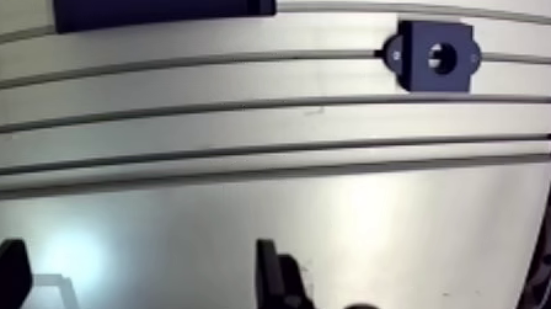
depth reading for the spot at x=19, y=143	464 mm.
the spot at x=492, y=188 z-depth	554 mm.
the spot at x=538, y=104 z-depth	533 mm.
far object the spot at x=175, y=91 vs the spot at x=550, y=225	The spot at x=550, y=225.
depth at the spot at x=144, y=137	484 mm.
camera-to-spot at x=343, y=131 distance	511 mm.
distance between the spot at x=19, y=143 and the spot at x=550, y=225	697 mm.
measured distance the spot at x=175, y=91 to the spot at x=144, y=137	60 mm.
